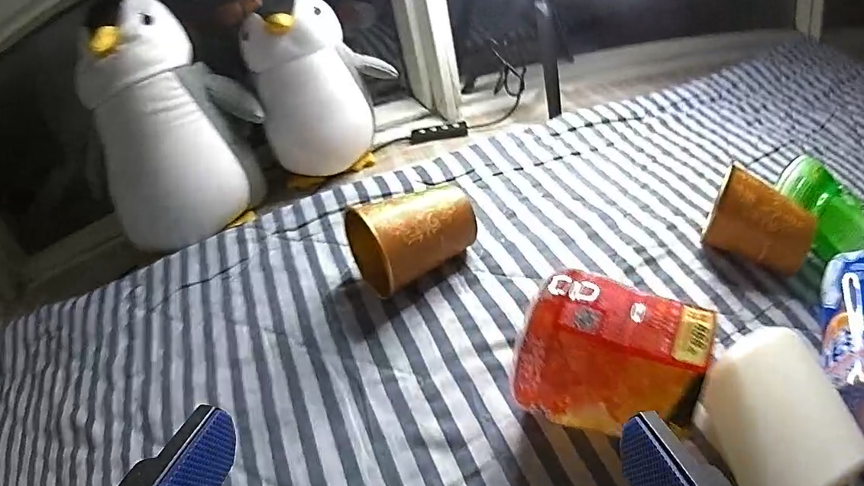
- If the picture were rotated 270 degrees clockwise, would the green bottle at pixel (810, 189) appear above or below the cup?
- above
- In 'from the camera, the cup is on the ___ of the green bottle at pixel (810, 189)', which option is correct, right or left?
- left
